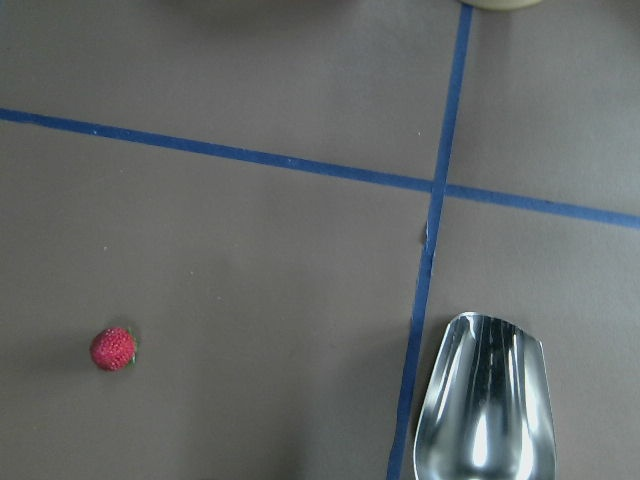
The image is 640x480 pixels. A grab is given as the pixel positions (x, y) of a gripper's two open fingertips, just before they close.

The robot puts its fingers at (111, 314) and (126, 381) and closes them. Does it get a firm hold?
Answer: Yes

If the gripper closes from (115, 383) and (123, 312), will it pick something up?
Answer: Yes

